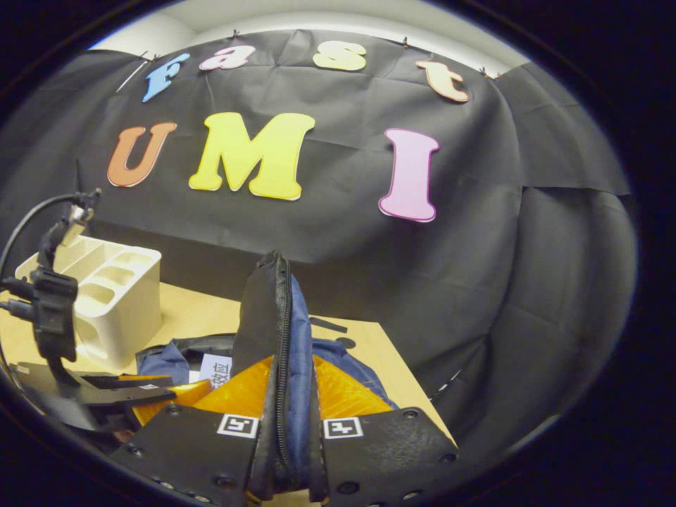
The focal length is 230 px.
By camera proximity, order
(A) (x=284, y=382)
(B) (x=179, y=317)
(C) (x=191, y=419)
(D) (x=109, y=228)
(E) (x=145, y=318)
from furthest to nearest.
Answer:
(D) (x=109, y=228)
(B) (x=179, y=317)
(E) (x=145, y=318)
(A) (x=284, y=382)
(C) (x=191, y=419)

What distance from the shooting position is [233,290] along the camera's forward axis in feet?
2.08

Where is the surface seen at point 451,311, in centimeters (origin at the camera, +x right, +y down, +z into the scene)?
(37.2, 19.5, 65.9)

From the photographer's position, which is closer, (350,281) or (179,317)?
(179,317)

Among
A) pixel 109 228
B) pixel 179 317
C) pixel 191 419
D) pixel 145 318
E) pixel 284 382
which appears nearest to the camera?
pixel 191 419

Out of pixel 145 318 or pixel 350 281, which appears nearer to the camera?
pixel 145 318

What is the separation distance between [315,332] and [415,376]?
45.2cm

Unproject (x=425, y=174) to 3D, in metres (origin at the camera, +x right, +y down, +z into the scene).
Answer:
(0.253, -0.249, 0.584)

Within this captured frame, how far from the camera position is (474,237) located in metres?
0.62

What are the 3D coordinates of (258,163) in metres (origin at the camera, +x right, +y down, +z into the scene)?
(-0.214, -0.300, 0.593)

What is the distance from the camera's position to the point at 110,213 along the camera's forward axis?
53.3 centimetres

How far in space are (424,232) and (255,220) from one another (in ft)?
1.54

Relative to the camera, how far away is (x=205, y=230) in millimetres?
594

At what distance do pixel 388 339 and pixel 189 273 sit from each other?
2.136 ft

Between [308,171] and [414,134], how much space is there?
0.34 m

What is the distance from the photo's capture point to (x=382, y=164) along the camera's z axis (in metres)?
0.60

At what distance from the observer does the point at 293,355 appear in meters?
0.11

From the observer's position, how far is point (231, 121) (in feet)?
1.87

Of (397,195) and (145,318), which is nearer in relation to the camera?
(145,318)

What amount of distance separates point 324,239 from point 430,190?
1.110ft

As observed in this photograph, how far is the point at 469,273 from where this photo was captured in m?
0.64

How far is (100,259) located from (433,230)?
86.5 centimetres

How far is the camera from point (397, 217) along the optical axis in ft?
2.00
